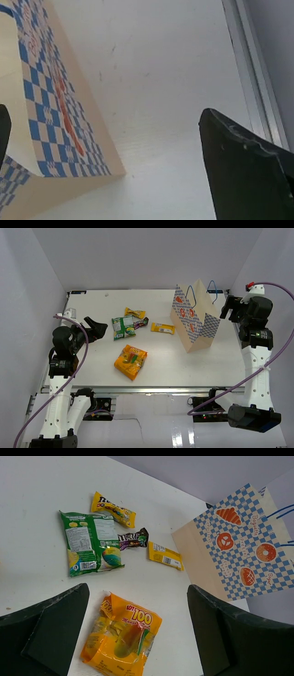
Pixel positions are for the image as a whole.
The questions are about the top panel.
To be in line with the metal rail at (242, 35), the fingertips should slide 183 mm right.
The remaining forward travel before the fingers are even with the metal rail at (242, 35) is 293 mm.
